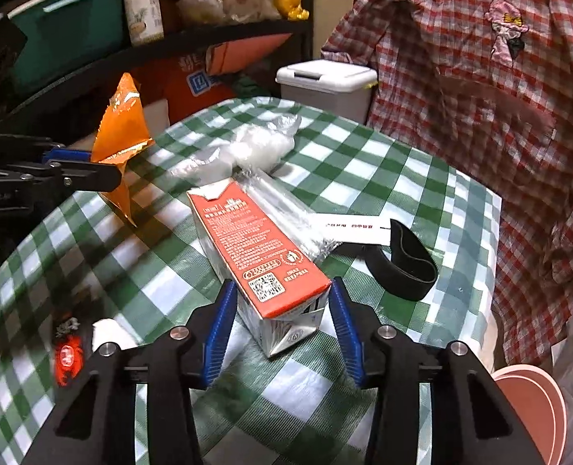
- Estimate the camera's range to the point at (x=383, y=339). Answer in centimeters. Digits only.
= 7.4
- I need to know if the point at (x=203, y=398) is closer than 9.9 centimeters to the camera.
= no
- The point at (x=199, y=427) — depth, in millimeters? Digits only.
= 112
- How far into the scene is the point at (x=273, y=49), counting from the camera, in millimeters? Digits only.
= 593
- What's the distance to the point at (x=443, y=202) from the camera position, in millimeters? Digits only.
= 240
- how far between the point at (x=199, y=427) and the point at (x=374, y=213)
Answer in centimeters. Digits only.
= 22.5
